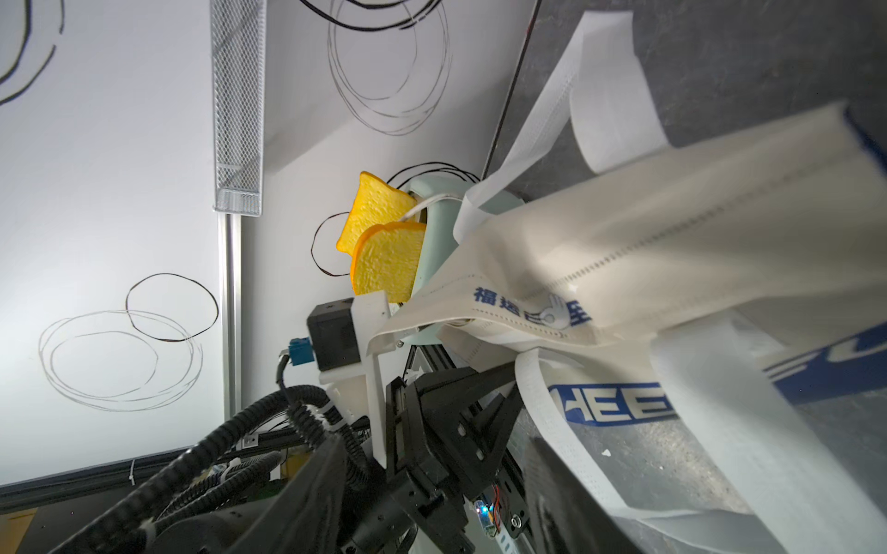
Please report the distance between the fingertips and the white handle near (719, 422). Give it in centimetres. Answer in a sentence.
From the end effector fingertips to the white handle near (719, 422) it is 8.8 centimetres.
